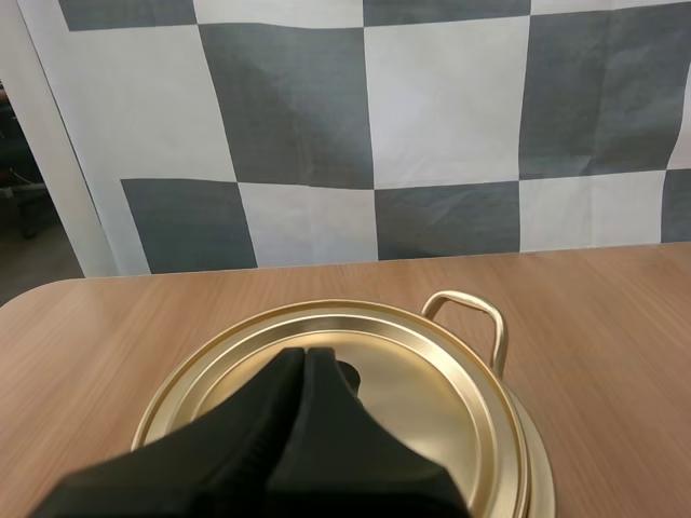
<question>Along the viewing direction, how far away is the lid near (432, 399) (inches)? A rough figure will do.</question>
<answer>Approximately 8in.</answer>
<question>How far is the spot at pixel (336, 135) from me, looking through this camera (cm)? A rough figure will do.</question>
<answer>It's 43cm away.</answer>
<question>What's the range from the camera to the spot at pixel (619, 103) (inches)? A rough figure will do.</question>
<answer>Somewhere near 16in.</answer>
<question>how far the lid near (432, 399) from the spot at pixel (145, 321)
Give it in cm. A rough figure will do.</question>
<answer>The distance is about 30cm.</answer>
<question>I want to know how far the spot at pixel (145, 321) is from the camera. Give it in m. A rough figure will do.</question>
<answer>Somewhere near 0.40m.</answer>
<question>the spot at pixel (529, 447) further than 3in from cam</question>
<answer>Yes.</answer>
